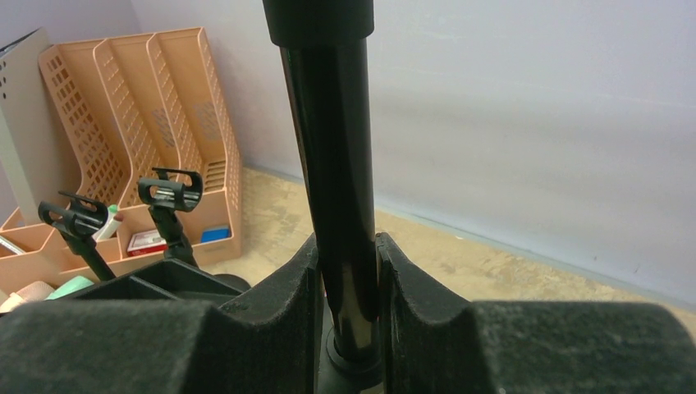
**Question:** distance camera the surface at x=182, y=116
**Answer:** 68 centimetres

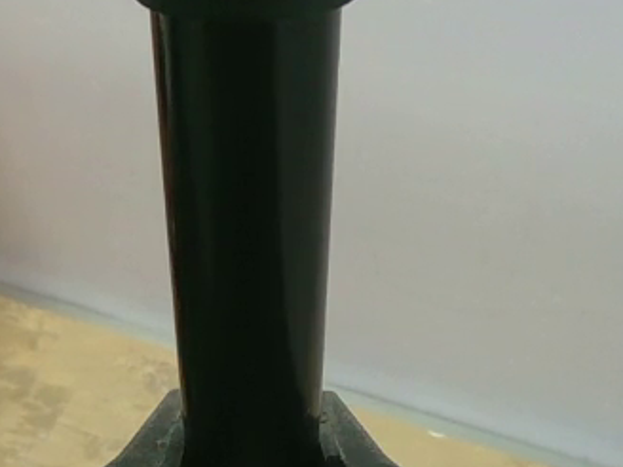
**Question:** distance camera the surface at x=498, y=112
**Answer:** 51 centimetres

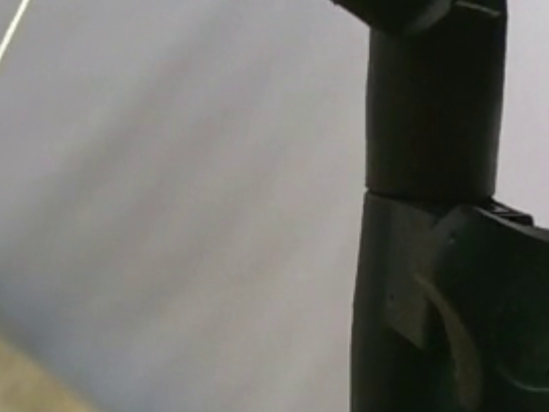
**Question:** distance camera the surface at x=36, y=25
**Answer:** 67 centimetres

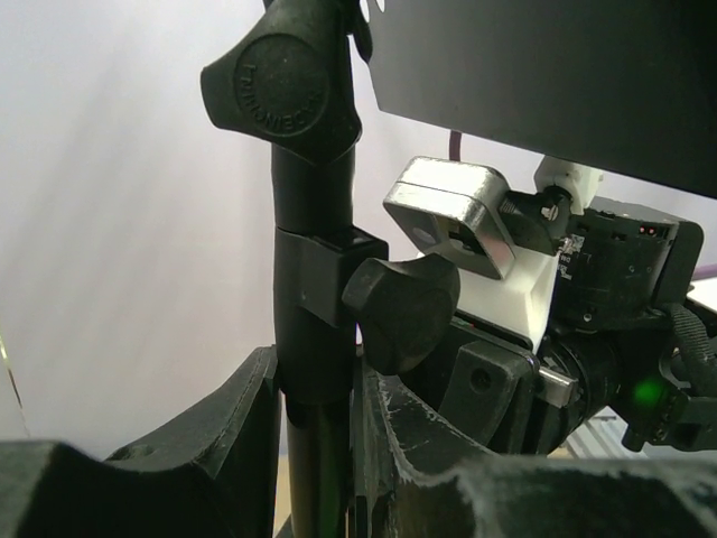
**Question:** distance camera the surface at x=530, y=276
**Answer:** 17 centimetres

